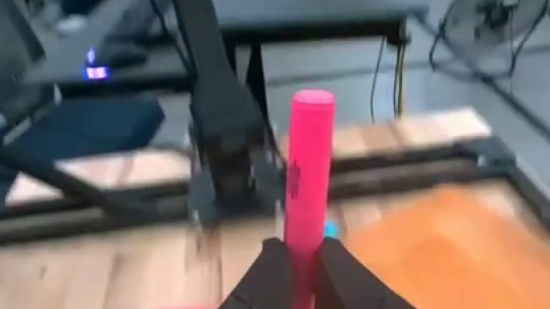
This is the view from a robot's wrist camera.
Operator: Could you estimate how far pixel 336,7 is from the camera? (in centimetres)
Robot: 79 centimeters.
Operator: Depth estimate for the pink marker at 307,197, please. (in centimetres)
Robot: 10 centimeters.
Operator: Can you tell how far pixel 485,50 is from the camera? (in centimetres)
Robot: 282 centimeters.
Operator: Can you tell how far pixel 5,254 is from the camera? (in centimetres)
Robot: 55 centimeters.
